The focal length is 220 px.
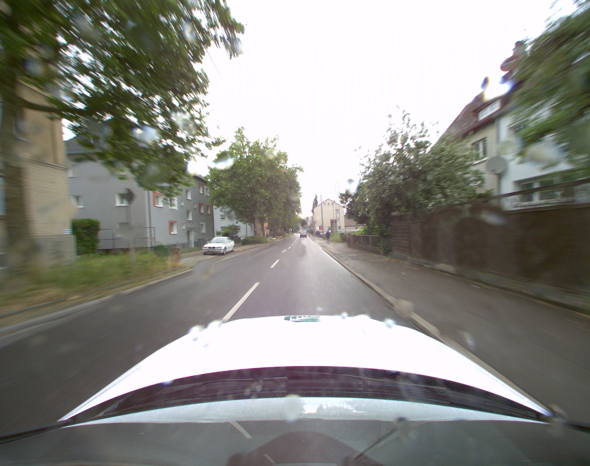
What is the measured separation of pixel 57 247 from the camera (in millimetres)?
6064

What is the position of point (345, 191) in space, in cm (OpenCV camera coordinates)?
(321, -271, 1526)

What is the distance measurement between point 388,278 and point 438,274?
1.52 meters

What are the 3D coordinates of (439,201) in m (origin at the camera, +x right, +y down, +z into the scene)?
(6.38, -1.37, 10.04)

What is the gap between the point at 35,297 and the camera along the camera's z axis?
467 cm

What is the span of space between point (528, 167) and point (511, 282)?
31.8 ft

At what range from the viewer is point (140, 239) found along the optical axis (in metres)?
20.6

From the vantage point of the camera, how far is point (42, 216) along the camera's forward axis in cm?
997

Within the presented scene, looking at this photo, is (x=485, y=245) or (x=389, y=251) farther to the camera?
(x=389, y=251)

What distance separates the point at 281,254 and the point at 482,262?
1159 cm

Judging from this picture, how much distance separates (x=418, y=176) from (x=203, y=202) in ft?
99.6

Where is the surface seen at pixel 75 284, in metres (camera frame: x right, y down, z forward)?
(-5.46, 1.28, 5.39)

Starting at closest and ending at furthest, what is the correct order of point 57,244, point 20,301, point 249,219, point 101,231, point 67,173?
1. point 20,301
2. point 57,244
3. point 67,173
4. point 101,231
5. point 249,219

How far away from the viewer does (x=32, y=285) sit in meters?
5.04

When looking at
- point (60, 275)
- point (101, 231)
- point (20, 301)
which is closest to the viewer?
point (20, 301)

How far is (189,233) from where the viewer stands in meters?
29.2

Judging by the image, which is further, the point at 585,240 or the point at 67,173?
the point at 67,173

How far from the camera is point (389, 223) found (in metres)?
10.7

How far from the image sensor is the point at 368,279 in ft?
21.9

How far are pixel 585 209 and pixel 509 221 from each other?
1.29 m

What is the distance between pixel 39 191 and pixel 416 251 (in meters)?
16.4

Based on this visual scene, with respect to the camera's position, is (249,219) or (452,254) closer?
(452,254)

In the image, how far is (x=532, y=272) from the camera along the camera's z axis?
4175 millimetres
